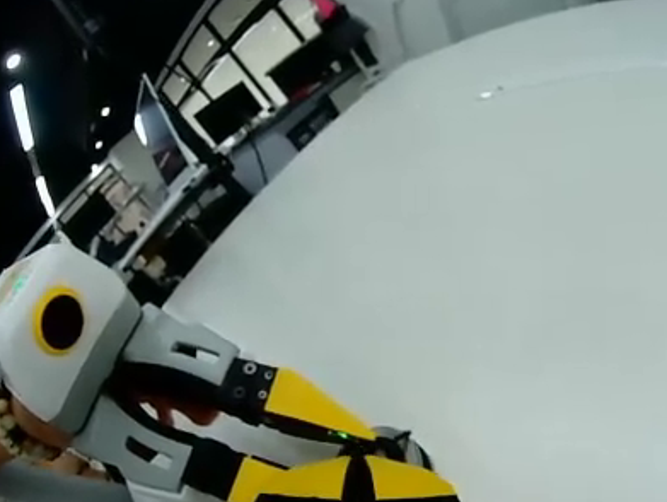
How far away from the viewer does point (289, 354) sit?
25.0 cm

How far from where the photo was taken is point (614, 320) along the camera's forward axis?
12.0 cm

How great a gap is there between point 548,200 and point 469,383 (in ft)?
0.441

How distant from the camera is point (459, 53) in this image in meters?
0.745

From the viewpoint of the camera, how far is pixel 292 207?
0.511m

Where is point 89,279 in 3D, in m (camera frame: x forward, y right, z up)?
(0.129, -0.105, -0.010)

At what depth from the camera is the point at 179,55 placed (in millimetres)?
3558

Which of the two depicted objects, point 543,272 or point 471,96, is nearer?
point 543,272

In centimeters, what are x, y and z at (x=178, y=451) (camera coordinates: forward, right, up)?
(12.0, -6.4, -7.9)

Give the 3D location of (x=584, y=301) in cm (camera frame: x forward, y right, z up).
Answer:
(13.8, 11.7, -2.2)

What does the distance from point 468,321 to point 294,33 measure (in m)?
3.514

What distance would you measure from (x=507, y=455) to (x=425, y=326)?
9.0cm

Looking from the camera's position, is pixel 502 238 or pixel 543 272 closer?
pixel 543 272

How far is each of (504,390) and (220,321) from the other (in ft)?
0.996

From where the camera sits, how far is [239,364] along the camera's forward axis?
5.80 inches

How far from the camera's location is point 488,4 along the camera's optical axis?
0.853 meters

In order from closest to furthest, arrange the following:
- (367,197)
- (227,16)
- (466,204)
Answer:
(466,204) < (367,197) < (227,16)

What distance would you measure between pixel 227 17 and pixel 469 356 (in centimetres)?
400.6

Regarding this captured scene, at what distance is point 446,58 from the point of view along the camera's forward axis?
77.6 centimetres

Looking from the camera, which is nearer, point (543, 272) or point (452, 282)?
point (543, 272)

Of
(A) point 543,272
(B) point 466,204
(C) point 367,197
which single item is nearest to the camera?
(A) point 543,272

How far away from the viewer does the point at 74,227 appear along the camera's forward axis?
2.737 metres

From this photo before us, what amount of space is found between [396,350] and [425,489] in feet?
0.389
